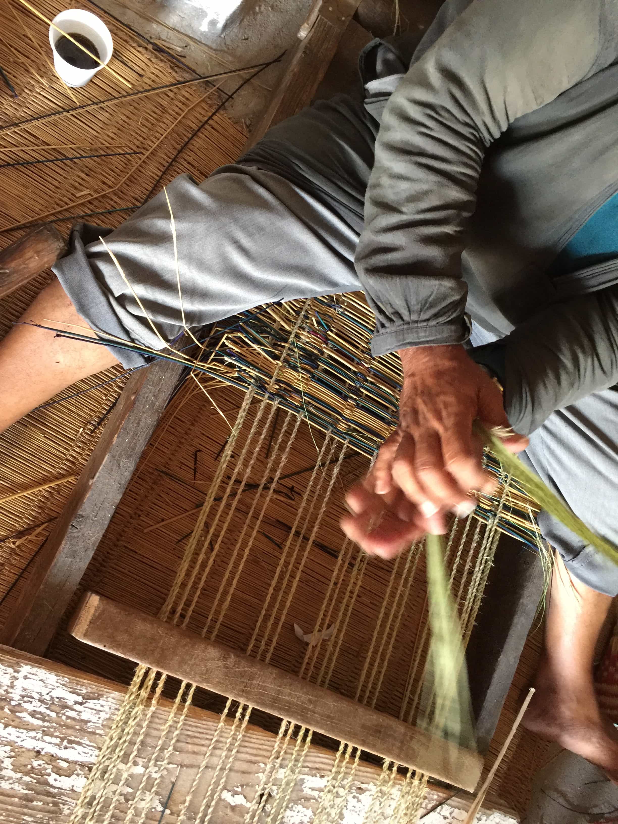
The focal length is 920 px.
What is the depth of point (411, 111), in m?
0.746
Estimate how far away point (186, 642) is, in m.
0.847
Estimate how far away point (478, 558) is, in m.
1.064
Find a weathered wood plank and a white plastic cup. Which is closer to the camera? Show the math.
Weathered wood plank: pixel (269, 689), depth ~ 87.9 cm
White plastic cup: pixel (87, 30), depth ~ 99.7 cm
Depths: 87.9 < 99.7
Closer: weathered wood plank
